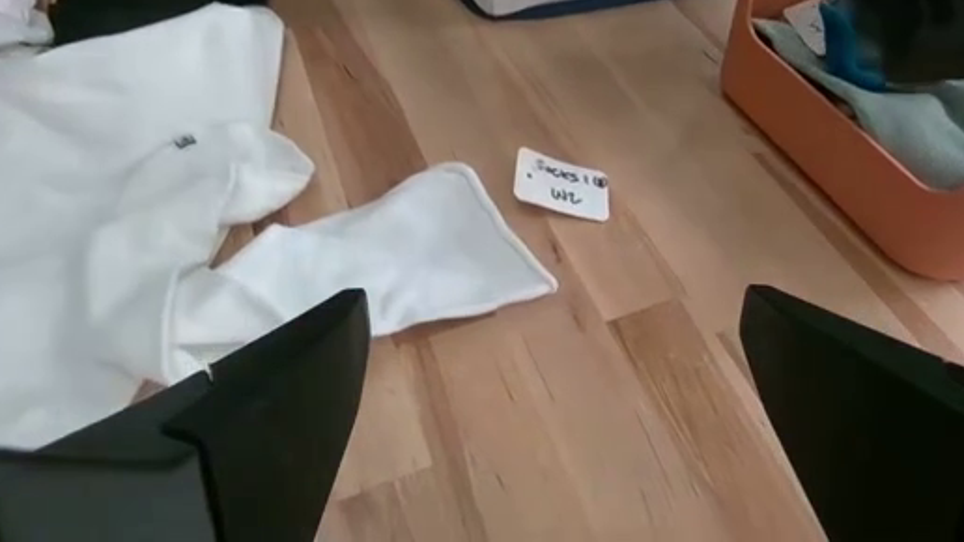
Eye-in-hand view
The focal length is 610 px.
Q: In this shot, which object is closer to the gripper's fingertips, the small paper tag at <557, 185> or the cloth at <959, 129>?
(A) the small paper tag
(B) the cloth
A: A
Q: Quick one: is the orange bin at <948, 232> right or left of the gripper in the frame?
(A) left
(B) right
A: B
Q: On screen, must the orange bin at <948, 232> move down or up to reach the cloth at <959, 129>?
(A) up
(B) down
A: A
